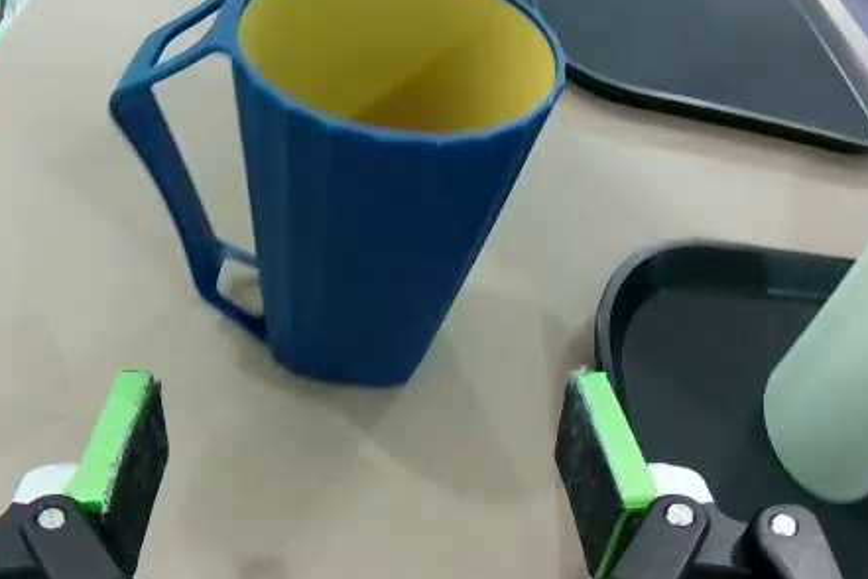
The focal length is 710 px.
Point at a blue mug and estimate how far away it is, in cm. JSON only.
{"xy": [400, 83], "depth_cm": 21.1}
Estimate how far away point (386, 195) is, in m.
0.15
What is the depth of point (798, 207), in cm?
31.8
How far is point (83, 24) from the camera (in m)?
0.35
